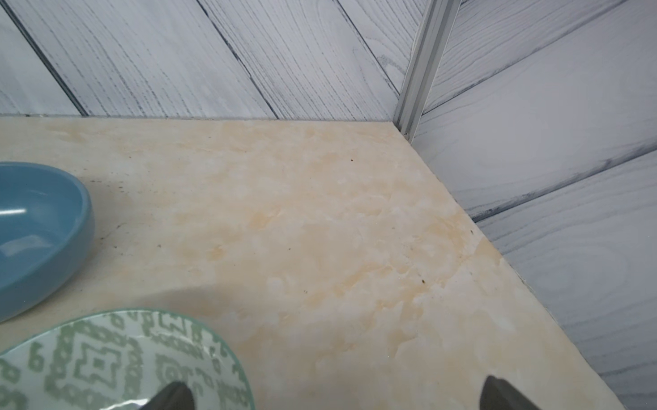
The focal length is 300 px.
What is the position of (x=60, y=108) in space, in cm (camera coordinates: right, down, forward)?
(-31.5, -10.6, 36.7)

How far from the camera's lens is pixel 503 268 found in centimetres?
27.3

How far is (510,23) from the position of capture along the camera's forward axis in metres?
0.332

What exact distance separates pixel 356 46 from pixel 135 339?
40.0cm

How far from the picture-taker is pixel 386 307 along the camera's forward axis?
22.4 cm

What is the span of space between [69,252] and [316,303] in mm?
150

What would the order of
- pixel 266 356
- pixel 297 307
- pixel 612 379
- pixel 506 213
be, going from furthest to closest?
pixel 506 213 > pixel 612 379 > pixel 297 307 > pixel 266 356

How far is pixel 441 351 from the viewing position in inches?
8.09

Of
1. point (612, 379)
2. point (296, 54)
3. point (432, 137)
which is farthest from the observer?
point (432, 137)

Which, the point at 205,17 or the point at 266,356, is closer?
the point at 266,356

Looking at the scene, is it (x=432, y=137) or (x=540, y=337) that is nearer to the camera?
(x=540, y=337)

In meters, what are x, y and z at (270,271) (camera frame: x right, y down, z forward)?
(-0.043, 0.047, 0.231)

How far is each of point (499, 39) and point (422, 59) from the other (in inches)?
4.22

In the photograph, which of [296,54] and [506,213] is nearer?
[506,213]

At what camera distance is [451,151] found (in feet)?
1.348

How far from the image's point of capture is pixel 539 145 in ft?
0.989

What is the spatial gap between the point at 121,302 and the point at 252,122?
25.3 cm

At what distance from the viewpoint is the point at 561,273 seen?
0.277 metres

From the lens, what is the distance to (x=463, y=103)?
15.51 inches

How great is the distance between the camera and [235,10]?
0.360 meters

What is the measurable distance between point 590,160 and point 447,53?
22.9cm

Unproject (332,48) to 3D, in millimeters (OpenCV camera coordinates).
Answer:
(6, -196, 408)

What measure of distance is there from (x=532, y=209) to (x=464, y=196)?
0.090m
